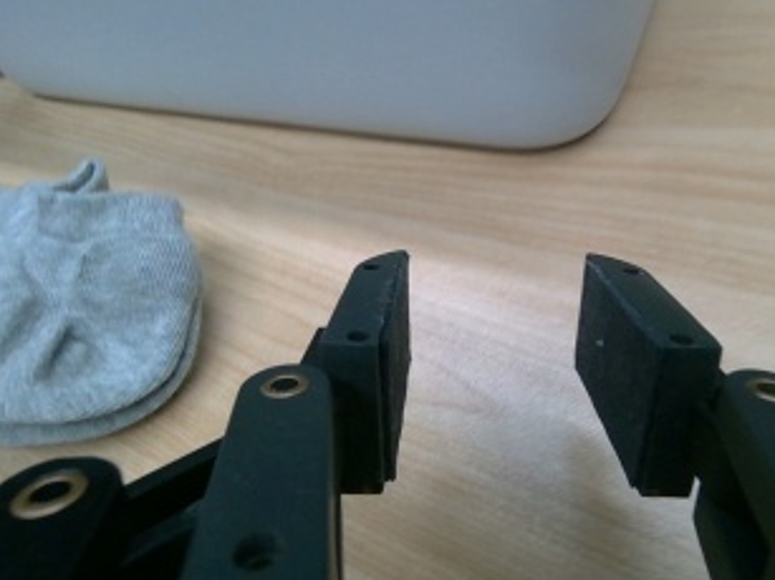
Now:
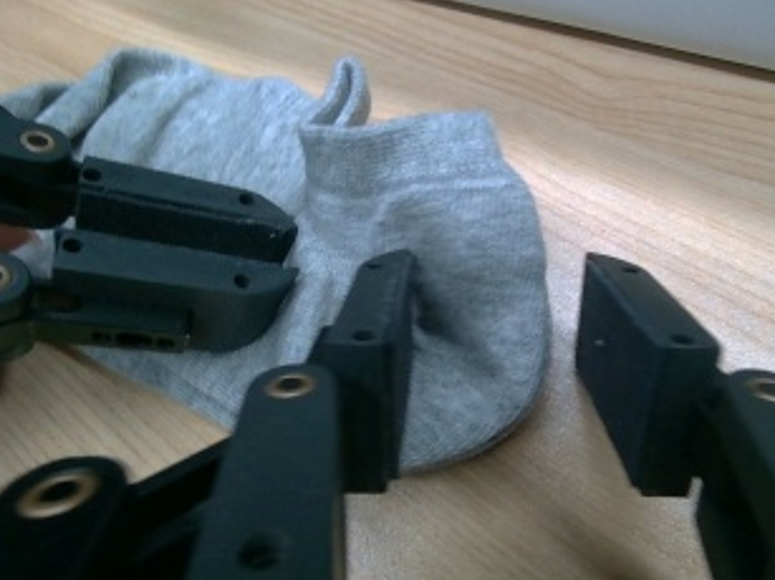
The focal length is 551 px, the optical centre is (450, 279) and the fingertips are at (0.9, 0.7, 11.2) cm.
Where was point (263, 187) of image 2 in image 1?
[3, 248]
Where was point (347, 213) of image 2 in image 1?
[62, 253]
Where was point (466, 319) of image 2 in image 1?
[133, 324]
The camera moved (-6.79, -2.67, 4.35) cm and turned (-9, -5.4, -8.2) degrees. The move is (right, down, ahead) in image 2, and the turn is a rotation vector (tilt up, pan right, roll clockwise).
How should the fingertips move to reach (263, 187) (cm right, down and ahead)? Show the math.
Same point in image 1: (3, 248)
Lens distortion: small
Without the rotation = (3, 248) rotated by (9, 5.4, 8.2) degrees = (86, 107)
Parallax in x = 86 - 263 = -177 px
Pixels from centre = 86 - 450 = -364 px
Depth = (focal length × move right - pixels from centre × move ahead) / parallax = (551 × (-6.79) - (-364) × 4.35) / (-177) = (-3741.29 - (-1583.4)) / (-177) = -2157.89 / (-177) = 12.2 cm
Right of the camera = (x - centre x) × depth / focal length = (263 - 450) × 12.2 / 551 = -4.1 cm
Down from the camera = (y - centre y) × depth / focal length = (187 - 279) × 12.2 / 551 = -2.0 cm
From the fingertips = (right, down, depth) - fingertips = (-4.1, -2.0, 12.2) - (0.9, 0.7, 11.2) = (-5.0, -2.7, 1.0) cm
Between the fingers? no
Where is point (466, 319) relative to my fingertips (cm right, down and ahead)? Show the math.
Same point in image 1: (133, 324)
Lens distortion: small
Without the rotation = (133, 324) rotated by (9, 5.4, 8.2) degrees = (200, 197)
Parallax in x = 200 - 466 = -266 px
Pixels from centre = 200 - 450 = -250 px
Depth = (focal length × move right - pixels from centre × move ahead) / parallax = (551 × (-6.79) - (-250) × 4.35) / (-266) = (-3741.29 - (-1087.5)) / (-266) = -2653.79 / (-266) = 10.0 cm
Right of the camera = (x - centre x) × depth / focal length = (466 - 450) × 10.0 / 551 = 0.3 cm
Down from the camera = (y - centre y) × depth / focal length = (319 - 279) × 10.0 / 551 = 0.7 cm
From the fingertips = (right, down, depth) - fingertips = (0.3, 0.7, 10.0) - (0.9, 0.7, 11.2) = (-0.6, 0.0, -1.2) cm
Between the fingers? yes
